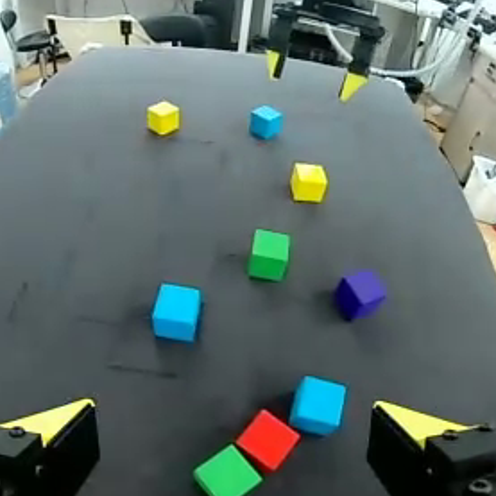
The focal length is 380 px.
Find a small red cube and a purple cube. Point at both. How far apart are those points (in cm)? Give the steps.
Small red cube: at (269, 439), depth ≈ 22.1 cm
Purple cube: at (360, 292), depth ≈ 29.7 cm
Offset in the image plane ≈ 12.1 cm
Depth offset = 29.7 - 22.1 = 7.6 cm
Straight-line distance = sqrt(offset in the image plane^2 + depth offset^2) = sqrt(12.1^2 + 7.6^2) = 14.3 cm
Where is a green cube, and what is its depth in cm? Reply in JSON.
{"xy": [224, 475], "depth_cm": 20.5}
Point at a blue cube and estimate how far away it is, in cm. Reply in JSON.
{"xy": [316, 414], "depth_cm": 23.3}
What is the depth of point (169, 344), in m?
0.288
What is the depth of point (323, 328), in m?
0.309
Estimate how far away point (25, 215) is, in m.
0.360
